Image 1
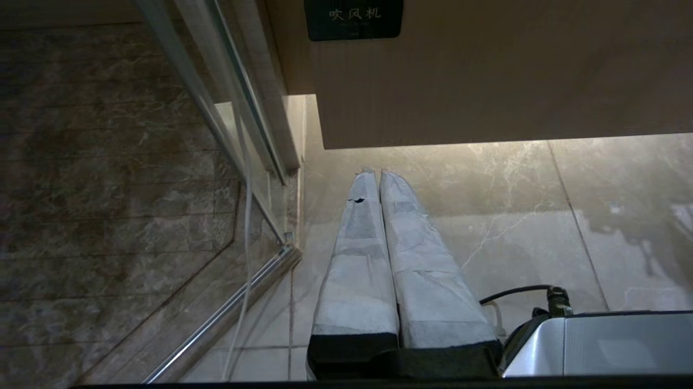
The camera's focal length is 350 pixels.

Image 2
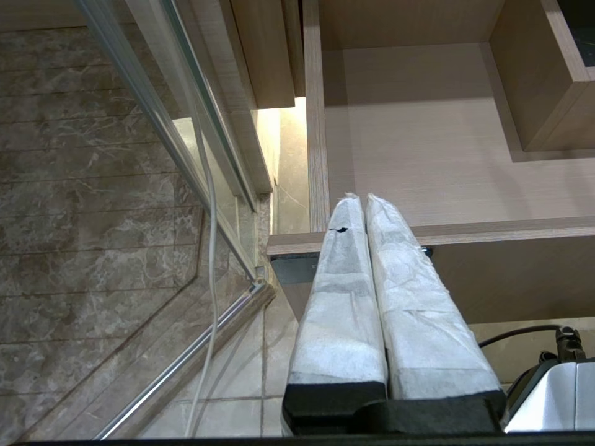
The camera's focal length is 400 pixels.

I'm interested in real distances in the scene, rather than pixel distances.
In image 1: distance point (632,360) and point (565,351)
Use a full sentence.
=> Taking depth into account, point (632,360) and point (565,351) are 7.9 centimeters apart.
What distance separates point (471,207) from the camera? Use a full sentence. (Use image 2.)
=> The estimated depth of point (471,207) from the camera is 43.8 centimeters.
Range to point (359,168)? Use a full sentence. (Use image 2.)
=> The z-distance from the camera to point (359,168) is 45.2 centimeters.
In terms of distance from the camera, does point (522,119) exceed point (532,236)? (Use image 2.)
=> yes
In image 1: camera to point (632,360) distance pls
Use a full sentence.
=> The z-distance from the camera to point (632,360) is 40.1 centimeters.
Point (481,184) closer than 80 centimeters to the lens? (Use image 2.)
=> yes
